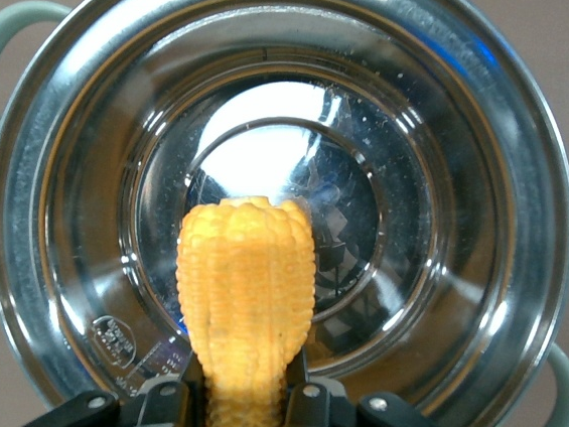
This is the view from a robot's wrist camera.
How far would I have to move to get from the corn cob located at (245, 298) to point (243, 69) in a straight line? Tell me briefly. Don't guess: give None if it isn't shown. Best guess: 14.8 cm.
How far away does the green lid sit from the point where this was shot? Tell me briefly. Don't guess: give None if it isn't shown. None
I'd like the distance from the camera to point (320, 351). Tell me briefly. Maybe 24.8 cm.
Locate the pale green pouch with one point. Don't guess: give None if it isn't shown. None
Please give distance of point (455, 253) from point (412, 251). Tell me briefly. roughly 2.8 cm
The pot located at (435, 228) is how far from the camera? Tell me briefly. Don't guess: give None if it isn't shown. It's about 22.5 cm away.
